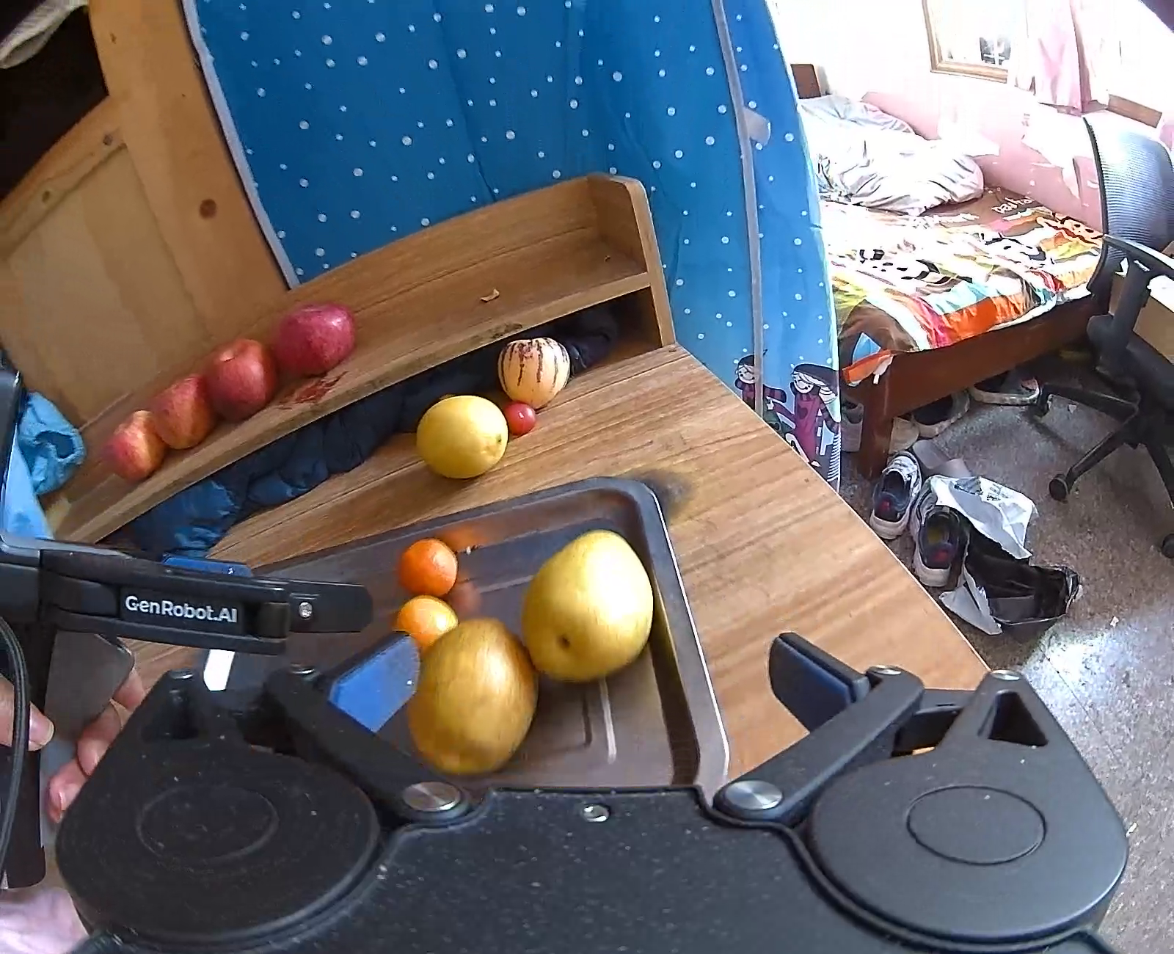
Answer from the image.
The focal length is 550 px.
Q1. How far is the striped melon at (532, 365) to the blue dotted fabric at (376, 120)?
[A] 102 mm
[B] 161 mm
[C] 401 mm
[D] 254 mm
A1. [D] 254 mm

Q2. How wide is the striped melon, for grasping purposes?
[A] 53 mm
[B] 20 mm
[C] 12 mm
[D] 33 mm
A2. [A] 53 mm

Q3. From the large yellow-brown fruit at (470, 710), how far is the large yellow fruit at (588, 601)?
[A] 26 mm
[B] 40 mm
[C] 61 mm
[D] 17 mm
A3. [C] 61 mm

